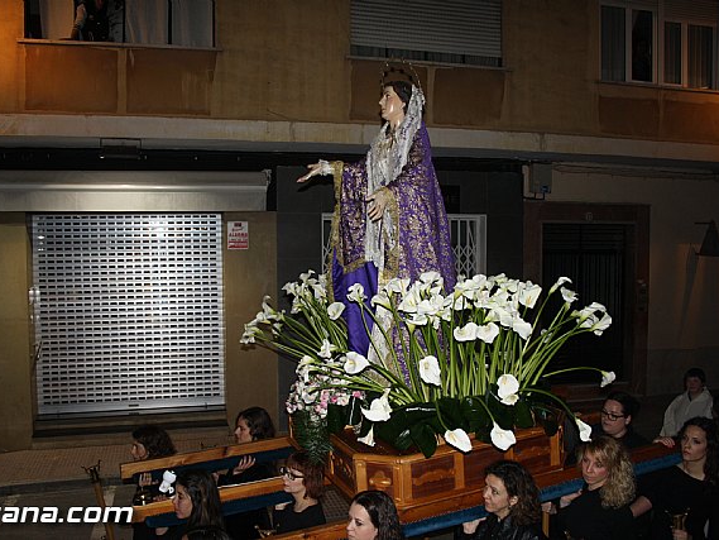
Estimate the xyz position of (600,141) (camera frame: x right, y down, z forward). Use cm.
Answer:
(354, -189, 1098)

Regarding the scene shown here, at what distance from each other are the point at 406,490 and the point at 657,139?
952cm

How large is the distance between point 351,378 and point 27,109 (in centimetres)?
696

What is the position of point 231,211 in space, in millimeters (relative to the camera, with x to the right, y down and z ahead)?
(-1703, -776, 9914)

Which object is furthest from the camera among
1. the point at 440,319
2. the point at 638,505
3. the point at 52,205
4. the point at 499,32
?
the point at 499,32

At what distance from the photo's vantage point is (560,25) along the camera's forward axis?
10832 mm

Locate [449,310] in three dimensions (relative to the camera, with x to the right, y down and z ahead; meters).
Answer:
(0.41, 0.19, 3.45)

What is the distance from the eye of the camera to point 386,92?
171 inches

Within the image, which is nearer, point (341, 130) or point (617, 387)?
point (341, 130)

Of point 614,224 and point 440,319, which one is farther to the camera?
point 614,224

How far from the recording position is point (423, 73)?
10194 mm

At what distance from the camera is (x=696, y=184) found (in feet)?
41.1

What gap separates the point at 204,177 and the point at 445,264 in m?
5.93

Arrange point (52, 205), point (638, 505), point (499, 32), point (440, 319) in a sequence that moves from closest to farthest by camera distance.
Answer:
point (440, 319) → point (638, 505) → point (52, 205) → point (499, 32)

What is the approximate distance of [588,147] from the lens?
35.8 feet

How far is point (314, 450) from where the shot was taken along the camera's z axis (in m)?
3.98

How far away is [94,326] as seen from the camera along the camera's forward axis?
9926 mm

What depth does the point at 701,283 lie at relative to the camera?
12.6m

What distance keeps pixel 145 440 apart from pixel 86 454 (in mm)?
4574

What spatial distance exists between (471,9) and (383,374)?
823cm

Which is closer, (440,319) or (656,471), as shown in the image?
(440,319)

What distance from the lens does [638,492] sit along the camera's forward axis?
4.74 metres

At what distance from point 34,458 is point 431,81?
7.08 meters
